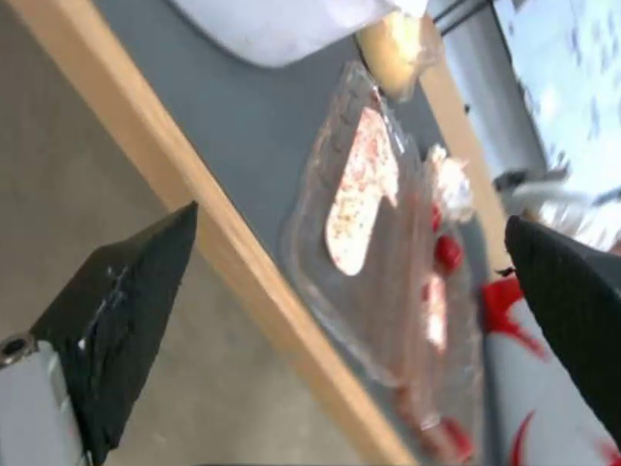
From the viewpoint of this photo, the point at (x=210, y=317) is 112.6 cm away.
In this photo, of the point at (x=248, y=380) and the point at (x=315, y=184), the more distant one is the point at (x=248, y=380).
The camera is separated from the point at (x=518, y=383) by 42.1 cm.
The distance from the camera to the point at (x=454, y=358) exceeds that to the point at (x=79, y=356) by 26.0 cm.
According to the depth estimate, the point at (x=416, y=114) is 46.9 cm from the camera.
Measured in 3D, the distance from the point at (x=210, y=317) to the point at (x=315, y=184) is 95.2 cm.
